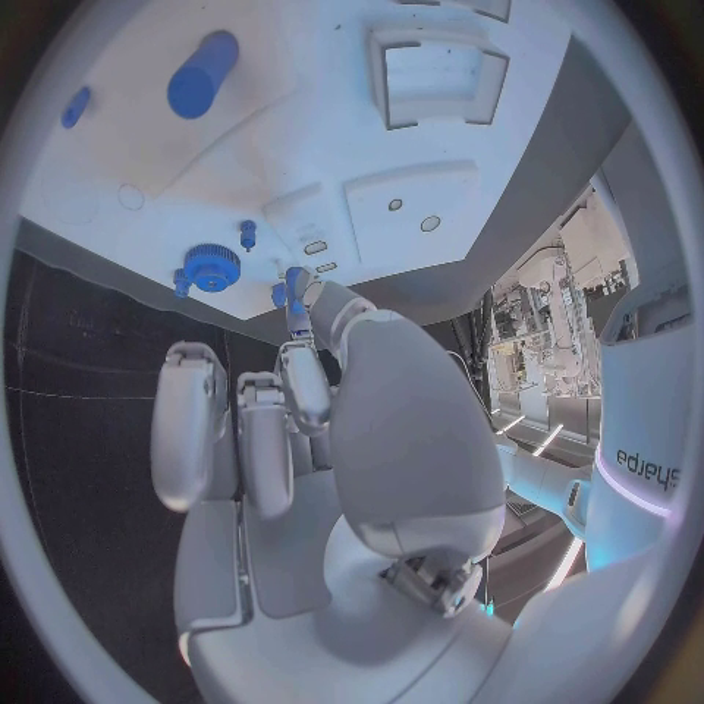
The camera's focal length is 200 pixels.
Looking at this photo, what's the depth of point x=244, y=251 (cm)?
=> Maybe 17.9 centimeters.
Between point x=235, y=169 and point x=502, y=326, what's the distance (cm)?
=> 361.8 centimeters or so.
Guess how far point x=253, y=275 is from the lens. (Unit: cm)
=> The camera is 22.1 centimeters from point x=253, y=275.
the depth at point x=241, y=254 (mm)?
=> Roughly 182 millimeters from the viewpoint.
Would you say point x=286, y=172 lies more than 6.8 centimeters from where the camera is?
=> Yes
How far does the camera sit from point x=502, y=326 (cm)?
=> Around 259.0 centimeters.
